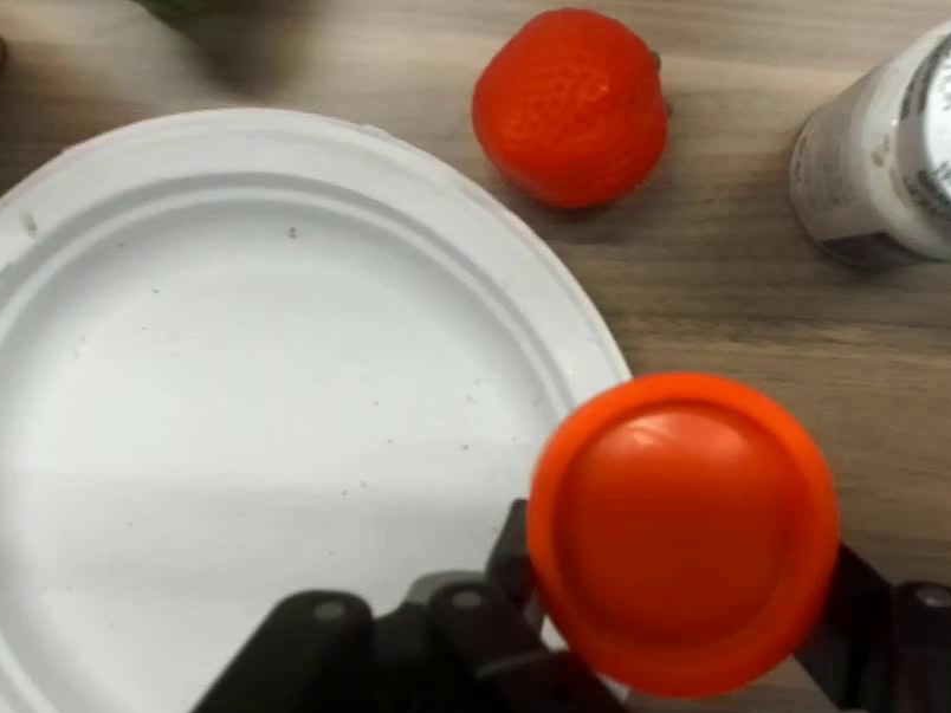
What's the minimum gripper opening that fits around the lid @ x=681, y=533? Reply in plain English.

The lid @ x=681, y=533 has a width of 5.3 cm.

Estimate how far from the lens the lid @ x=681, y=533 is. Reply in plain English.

The camera sees the lid @ x=681, y=533 at a depth of 14.7 cm.

